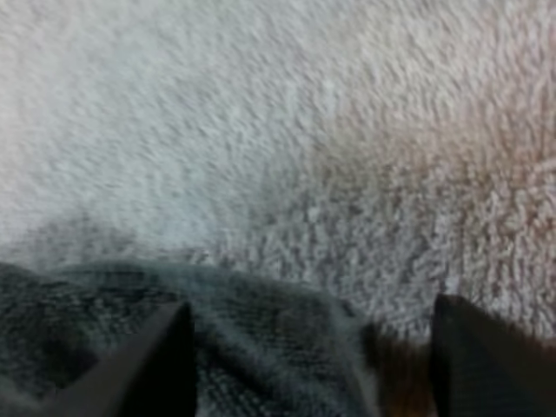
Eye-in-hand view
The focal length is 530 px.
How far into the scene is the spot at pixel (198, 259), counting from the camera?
166 mm
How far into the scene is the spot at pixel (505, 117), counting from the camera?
123 mm
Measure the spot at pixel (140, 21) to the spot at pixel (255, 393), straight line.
119 mm
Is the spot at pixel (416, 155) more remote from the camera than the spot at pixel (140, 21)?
No
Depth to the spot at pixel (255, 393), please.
127 mm
